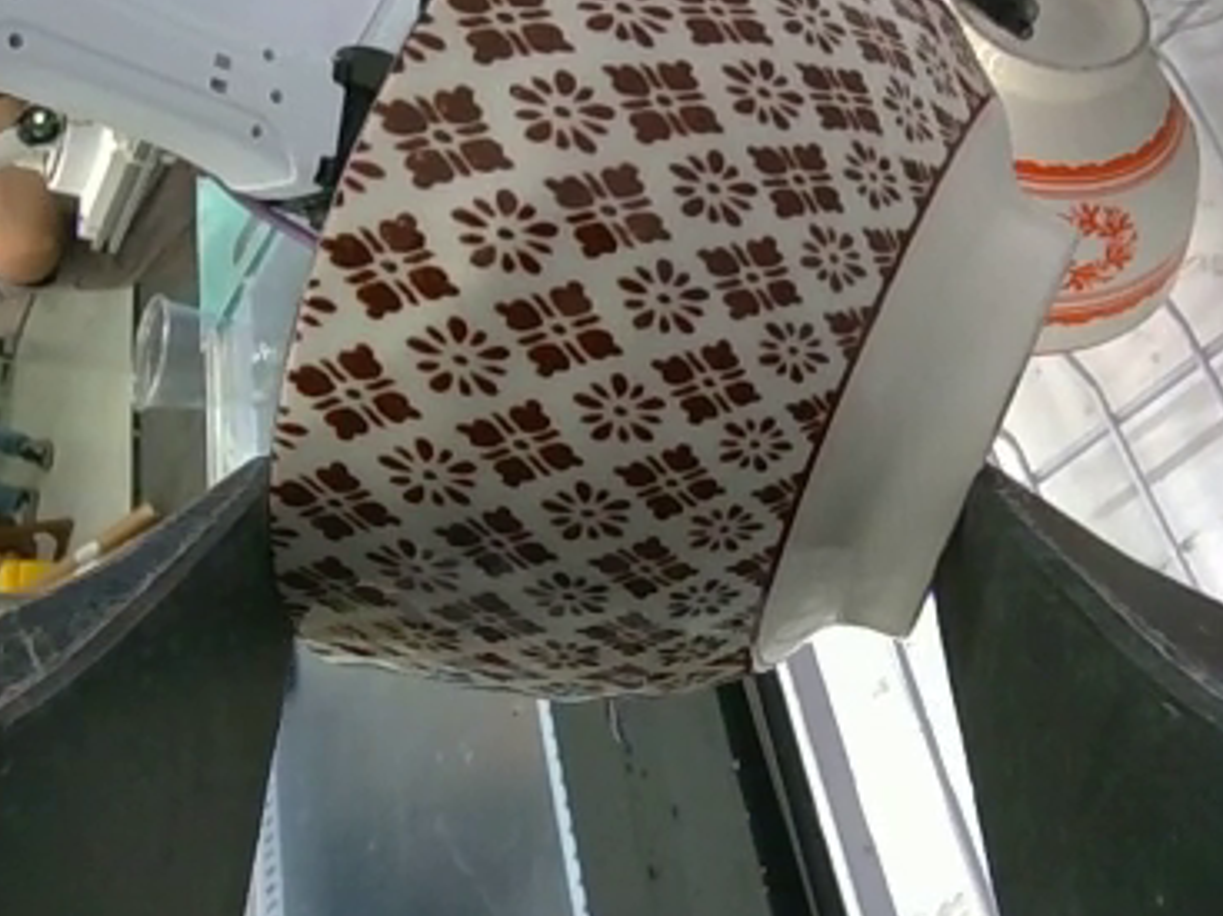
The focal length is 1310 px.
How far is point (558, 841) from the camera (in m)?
0.581
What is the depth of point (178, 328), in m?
1.015
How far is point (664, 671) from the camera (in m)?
0.141
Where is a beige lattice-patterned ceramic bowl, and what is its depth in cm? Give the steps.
Location: (684, 281)
Edges: (350, 161), (990, 435)
Apparent size = sqrt((990 - 350)**2 + (435 - 161)**2) = 696 px
Physical size ~ 6.9 cm
Depth = focal length * physical size / apparent size = 1310 * 6.9 / 696 = 13.0 cm
